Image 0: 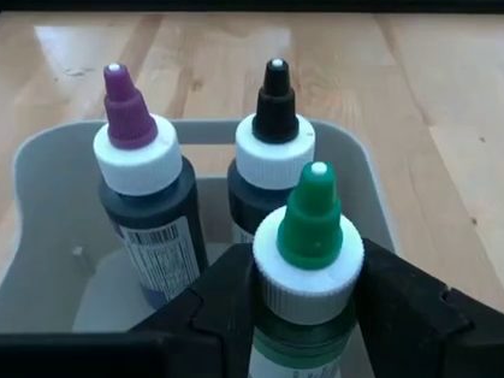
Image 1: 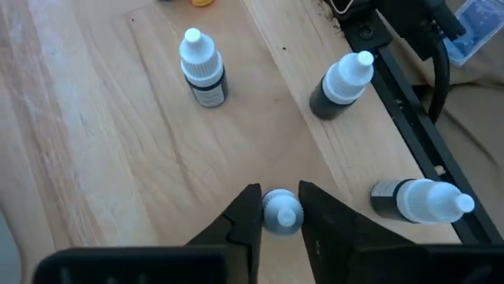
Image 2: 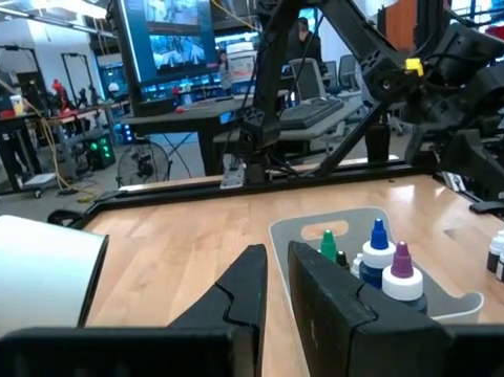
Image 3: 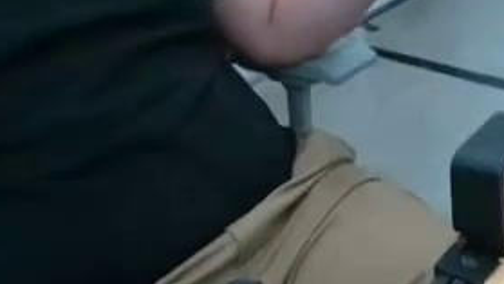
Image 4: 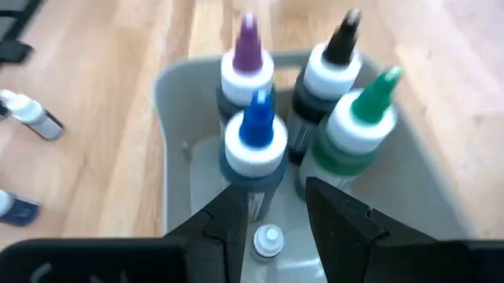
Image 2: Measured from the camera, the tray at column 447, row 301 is 28.1 cm away.
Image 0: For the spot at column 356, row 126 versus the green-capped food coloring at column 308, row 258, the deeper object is the spot at column 356, row 126.
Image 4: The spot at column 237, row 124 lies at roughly 11.2 cm from the camera.
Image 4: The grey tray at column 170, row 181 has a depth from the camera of 15.0 cm.
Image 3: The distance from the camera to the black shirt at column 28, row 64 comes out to 51.2 cm.
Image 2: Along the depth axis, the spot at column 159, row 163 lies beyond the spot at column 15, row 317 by 306.8 cm.
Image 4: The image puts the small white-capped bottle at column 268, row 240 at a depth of 15.2 cm.
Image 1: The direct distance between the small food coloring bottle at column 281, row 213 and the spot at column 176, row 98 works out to 8.4 cm.
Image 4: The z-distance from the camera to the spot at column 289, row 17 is 31.2 cm.
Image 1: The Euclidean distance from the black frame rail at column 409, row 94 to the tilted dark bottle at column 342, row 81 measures 6.1 cm.
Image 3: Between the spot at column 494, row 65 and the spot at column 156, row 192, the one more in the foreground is the spot at column 156, row 192.
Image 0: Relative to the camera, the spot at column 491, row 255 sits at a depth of 21.1 cm.
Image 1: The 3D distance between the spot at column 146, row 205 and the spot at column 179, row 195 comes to 1.6 cm.
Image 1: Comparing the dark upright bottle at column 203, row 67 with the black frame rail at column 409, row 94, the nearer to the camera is the dark upright bottle.
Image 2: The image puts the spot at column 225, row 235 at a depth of 57.2 cm.
